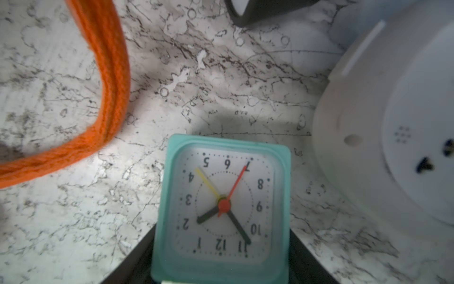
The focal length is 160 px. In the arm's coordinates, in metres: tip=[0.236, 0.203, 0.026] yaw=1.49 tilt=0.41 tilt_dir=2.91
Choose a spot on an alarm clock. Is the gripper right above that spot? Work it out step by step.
Alarm clock: pixel (221, 208)
Spot straight below the gripper: (223, 230)
Offset right in the image ≈ -0.002 m
Offset up in the image ≈ 0.021 m
Image right, in the arm's axes = (cos(yaw), sin(yaw)) = (cos(1.49), sin(1.49)) = (0.081, 0.997)
Image up, in the arm's axes = (-sin(yaw), cos(yaw)) = (-0.997, 0.081)
Move = offset right × image right + offset up × image up = -0.002 × (0.081, 0.997) + 0.021 × (-0.997, 0.081) = (-0.021, 0.000) m
Target = tip + move = (0.236, 0.203) + (-0.021, 0.000) = (0.215, 0.203) m
Distance to move = √((-0.021)² + 0.000²) = 0.021 m
Lined up (within 0.02 m)? 0.021 ≥ 0.02, so no
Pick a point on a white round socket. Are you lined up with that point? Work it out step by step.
White round socket: pixel (393, 123)
Spot straight below the gripper: (223, 230)
Offset right in the image ≈ 0.068 m
Offset up in the image ≈ 0.059 m
Image right, in the arm's axes = (cos(yaw), sin(yaw)) = (cos(1.49), sin(1.49)) = (0.081, 0.997)
Image up, in the arm's axes = (-sin(yaw), cos(yaw)) = (-0.997, 0.081)
Move = offset right × image right + offset up × image up = 0.068 × (0.081, 0.997) + 0.059 × (-0.997, 0.081) = (-0.053, 0.073) m
Target = tip + move = (0.236, 0.203) + (-0.053, 0.073) = (0.183, 0.276) m
Distance to move = √((-0.053)² + 0.073²) = 0.090 m
Lined up (within 0.02 m)? 0.090 ≥ 0.02, so no
